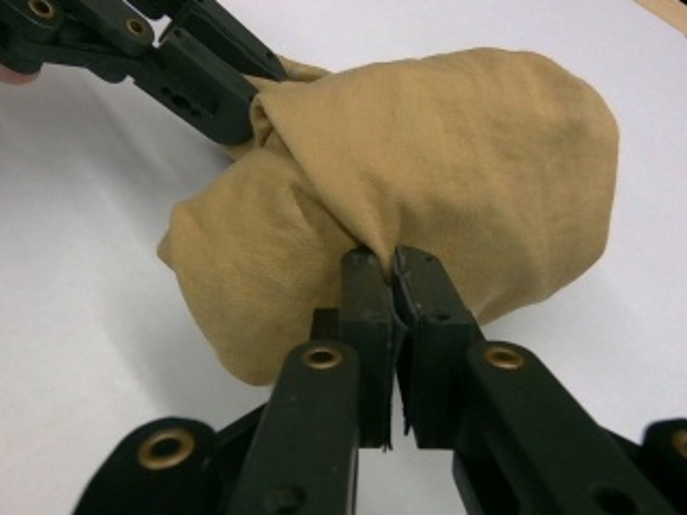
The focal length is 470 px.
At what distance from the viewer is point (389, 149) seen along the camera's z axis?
0.10m

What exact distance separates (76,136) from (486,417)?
0.591ft

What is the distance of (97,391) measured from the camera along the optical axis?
132mm

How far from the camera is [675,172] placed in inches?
8.94

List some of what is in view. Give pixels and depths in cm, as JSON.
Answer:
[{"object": "cloth", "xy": [451, 138], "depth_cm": 11.5}]

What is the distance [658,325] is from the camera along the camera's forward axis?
6.97 inches

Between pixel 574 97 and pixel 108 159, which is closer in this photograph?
pixel 574 97

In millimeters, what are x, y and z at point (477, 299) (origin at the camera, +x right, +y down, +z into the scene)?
(33, 10, 114)

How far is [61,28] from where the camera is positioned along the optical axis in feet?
0.38

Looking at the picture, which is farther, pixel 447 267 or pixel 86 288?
pixel 86 288

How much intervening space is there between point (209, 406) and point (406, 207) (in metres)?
0.09

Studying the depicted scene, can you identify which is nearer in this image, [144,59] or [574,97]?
[574,97]

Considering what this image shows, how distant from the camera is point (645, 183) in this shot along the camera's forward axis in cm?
22.0

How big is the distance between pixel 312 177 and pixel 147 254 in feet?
0.30

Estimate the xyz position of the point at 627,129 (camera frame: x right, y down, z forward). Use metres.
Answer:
(0.147, -0.066, 0.239)

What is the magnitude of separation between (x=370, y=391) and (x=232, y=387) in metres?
0.08

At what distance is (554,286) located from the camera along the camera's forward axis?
0.12 m

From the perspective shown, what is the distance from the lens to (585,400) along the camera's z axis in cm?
15.6
